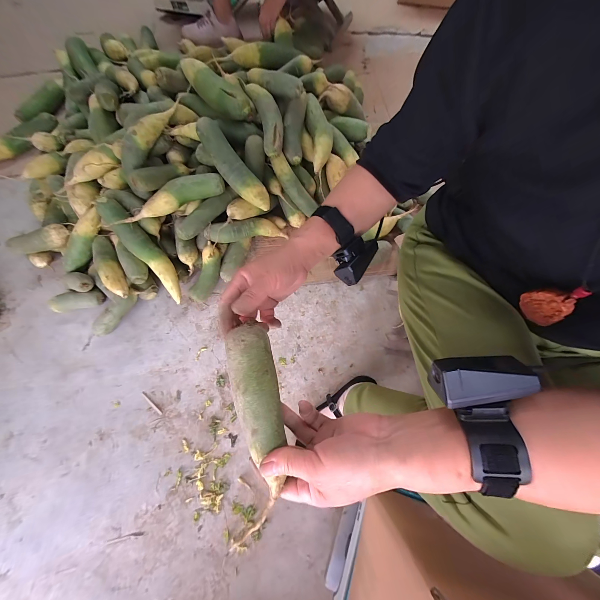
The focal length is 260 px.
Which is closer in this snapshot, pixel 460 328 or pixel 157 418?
pixel 460 328

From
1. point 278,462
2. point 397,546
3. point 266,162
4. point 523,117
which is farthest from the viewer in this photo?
point 266,162

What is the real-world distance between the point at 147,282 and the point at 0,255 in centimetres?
56.9

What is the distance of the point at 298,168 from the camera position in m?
0.725

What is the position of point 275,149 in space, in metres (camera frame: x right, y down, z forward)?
(-0.062, -0.378, 0.648)

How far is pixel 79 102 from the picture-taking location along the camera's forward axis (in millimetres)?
843

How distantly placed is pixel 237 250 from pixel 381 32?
48.38 inches

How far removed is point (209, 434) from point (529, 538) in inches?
23.51

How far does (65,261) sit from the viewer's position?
0.709 metres

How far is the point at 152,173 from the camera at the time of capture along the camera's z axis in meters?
0.614

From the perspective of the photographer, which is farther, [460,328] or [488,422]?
[460,328]

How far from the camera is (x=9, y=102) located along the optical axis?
1119mm

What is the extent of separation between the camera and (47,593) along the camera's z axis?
1.752ft

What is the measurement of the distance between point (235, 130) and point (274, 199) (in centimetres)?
19.6

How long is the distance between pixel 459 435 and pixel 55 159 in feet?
3.732

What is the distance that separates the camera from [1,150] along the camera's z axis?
0.918 metres

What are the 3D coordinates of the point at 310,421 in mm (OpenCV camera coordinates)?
(12, 131, 278)

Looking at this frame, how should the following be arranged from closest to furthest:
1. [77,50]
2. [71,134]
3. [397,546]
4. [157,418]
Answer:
[397,546] → [157,418] → [71,134] → [77,50]

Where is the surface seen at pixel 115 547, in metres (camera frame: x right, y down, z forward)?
(-0.400, 0.536, 0.560)

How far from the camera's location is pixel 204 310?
73.0 centimetres

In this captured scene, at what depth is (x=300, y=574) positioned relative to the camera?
0.543m

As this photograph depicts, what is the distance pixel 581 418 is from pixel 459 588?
0.191m

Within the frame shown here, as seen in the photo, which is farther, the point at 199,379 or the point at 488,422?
the point at 199,379
